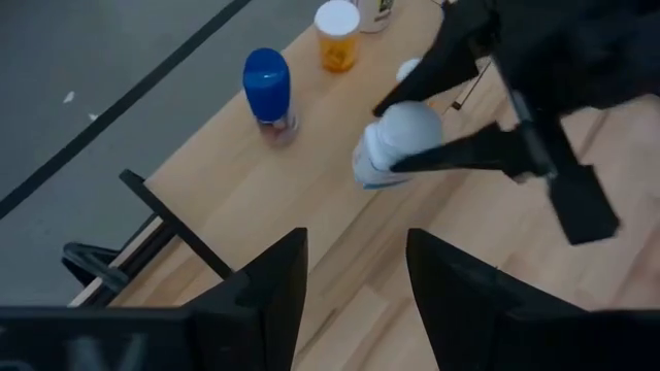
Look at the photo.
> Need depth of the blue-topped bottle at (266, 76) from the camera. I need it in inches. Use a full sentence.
The camera is separated from the blue-topped bottle at (266, 76) by 11.1 inches.
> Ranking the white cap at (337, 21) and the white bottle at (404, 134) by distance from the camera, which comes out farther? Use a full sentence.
Looking at the white cap at (337, 21) and the white bottle at (404, 134), the one further back is the white cap.
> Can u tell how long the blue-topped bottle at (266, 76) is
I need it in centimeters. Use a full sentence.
At full length, the blue-topped bottle at (266, 76) measures close to 9.3 centimeters.
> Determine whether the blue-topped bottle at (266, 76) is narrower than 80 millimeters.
yes
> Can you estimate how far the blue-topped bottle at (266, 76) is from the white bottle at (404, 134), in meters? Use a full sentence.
The blue-topped bottle at (266, 76) lies at a distance from the white bottle at (404, 134) of about 0.139 meters.
